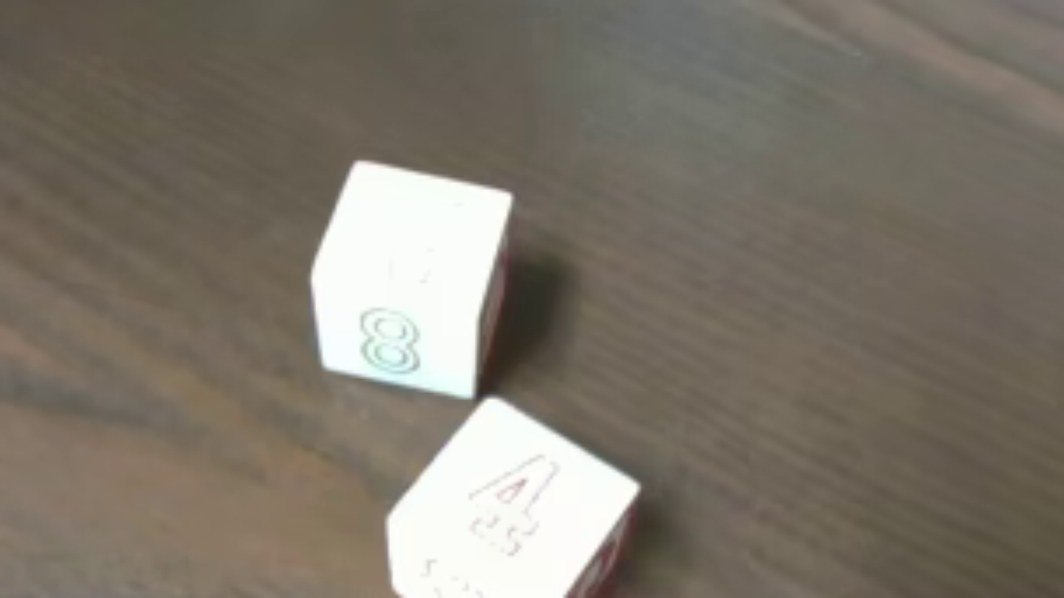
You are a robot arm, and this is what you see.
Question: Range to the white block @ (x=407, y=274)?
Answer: approx. 7.7 in

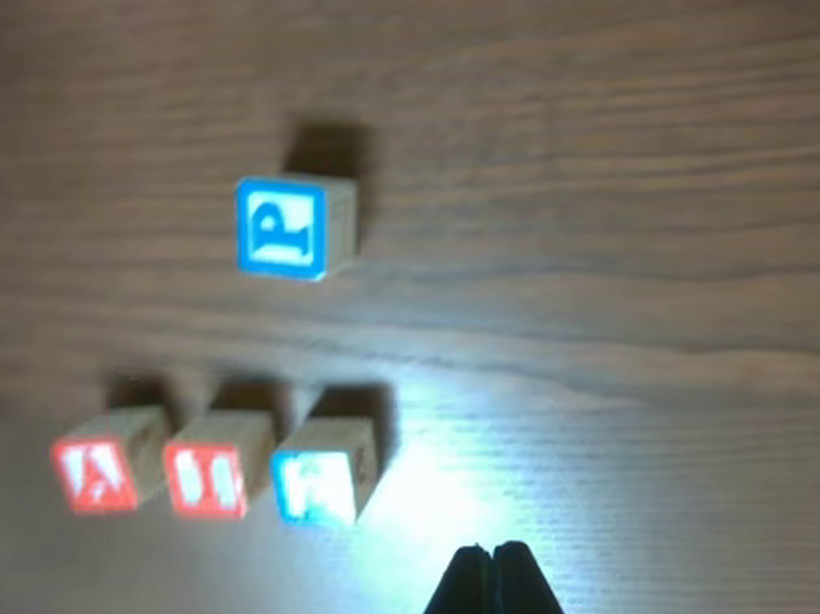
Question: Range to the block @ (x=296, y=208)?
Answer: approx. 7.9 in

